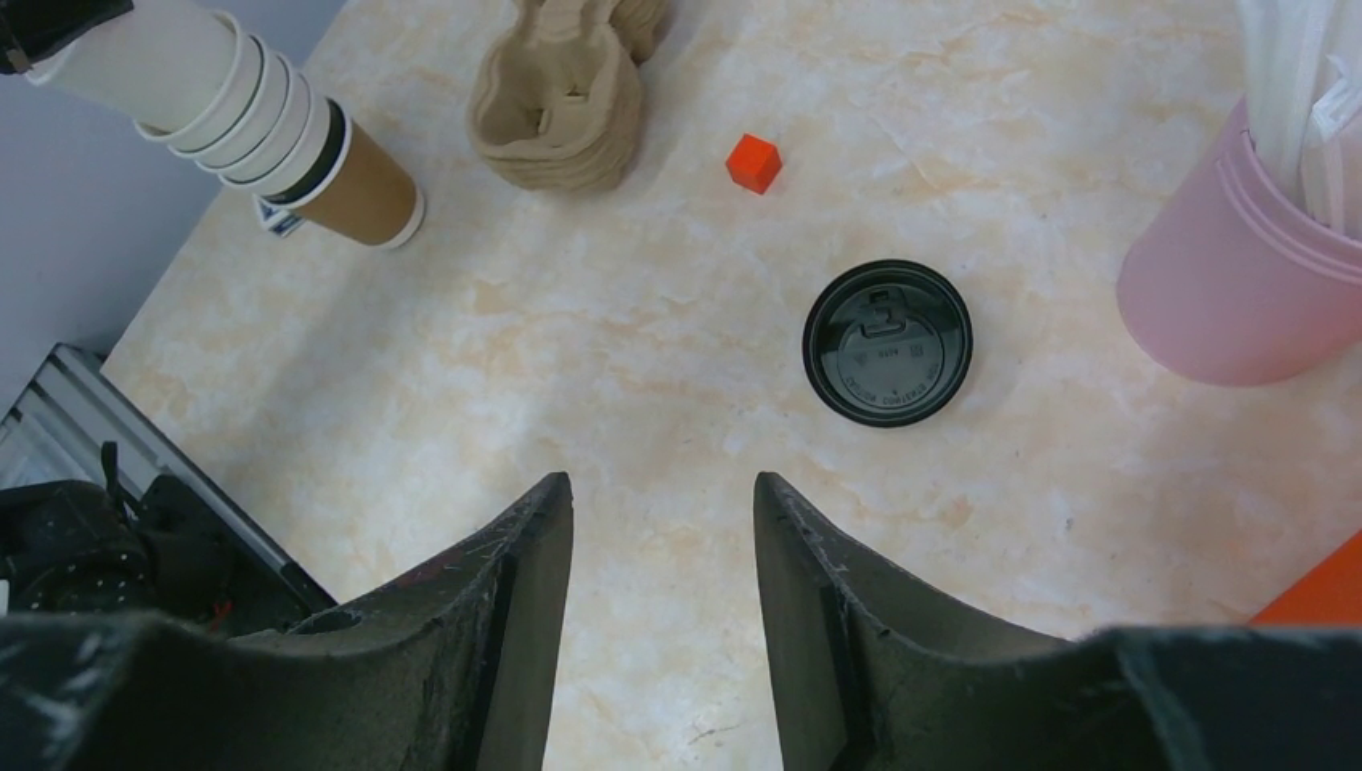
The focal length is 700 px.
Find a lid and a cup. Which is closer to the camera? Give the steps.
Lid: pixel (887, 330), depth ≈ 39.7 cm
Cup: pixel (1240, 277), depth ≈ 28.0 cm
Comparison: 28.0 < 39.7
Answer: cup
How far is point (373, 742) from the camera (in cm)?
5.4
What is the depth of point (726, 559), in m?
0.421
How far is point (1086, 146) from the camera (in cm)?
41.7
